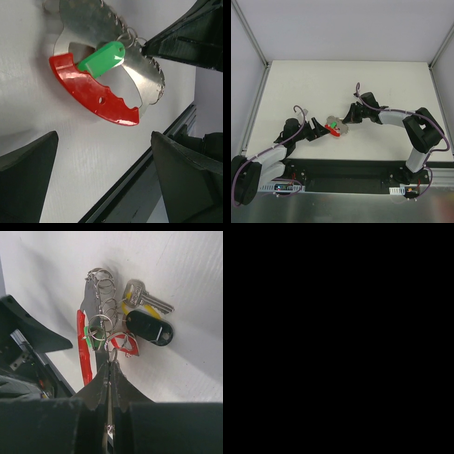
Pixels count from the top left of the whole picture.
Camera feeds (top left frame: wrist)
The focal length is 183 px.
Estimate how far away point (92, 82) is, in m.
0.158
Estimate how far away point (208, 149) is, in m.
0.463
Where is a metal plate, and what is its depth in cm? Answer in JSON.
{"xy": [90, 23], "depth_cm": 14.9}
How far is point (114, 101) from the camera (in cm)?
17.5
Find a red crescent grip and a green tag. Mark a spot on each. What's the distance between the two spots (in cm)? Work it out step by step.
Red crescent grip: pixel (90, 91), depth ≈ 15.9 cm
Green tag: pixel (102, 58), depth ≈ 15.9 cm
Difference in the image plane ≈ 3.1 cm
Depth difference = 15.9 - 15.9 = 0.0 cm
Distance = sqrt(difference in the image plane^2 + depth difference^2) = sqrt(3.1^2 + 0.0^2) = 3.1 cm
